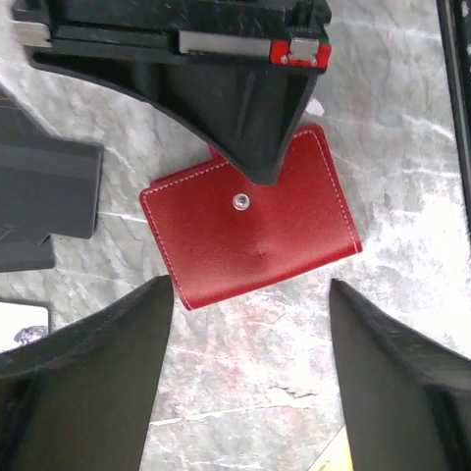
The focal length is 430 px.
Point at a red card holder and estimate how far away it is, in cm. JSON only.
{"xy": [243, 235], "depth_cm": 23.3}
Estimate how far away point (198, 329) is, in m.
0.262
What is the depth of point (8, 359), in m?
0.077
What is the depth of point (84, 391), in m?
0.077
